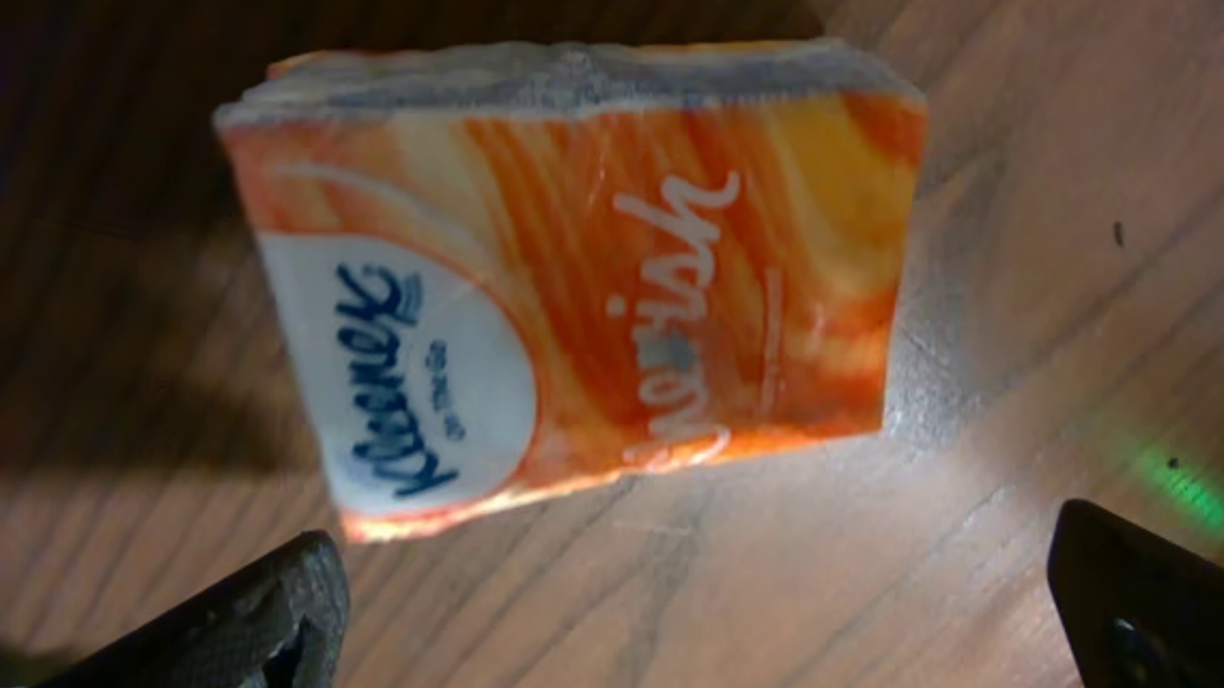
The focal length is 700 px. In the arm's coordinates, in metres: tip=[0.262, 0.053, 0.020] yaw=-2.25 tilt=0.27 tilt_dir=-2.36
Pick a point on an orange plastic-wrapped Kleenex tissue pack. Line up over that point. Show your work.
Orange plastic-wrapped Kleenex tissue pack: at (592, 284)
Going straight down, the gripper lands at: (631, 438)
Error right in the image ≈ -0.009 m
Error up in the image ≈ 0.044 m
Image right, in the arm's axes = (cos(yaw), sin(yaw)) = (cos(-2.25), sin(-2.25)) = (-0.628, -0.778)
Image up, in the arm's axes = (-sin(yaw), cos(yaw)) = (0.778, -0.628)
Move = error right * image right + error up * image up = -0.009 * (-0.628, -0.778) + 0.044 * (0.778, -0.628) = (0.040, -0.021) m
New position = tip + move = (0.262, 0.053) + (0.040, -0.021) = (0.302, 0.032) m
Distance to move = sqrt(0.040^2 + (-0.021)^2) = 0.045 m
Lined up before the move (within 0.02 m)? 0.045 >= 0.02, so no
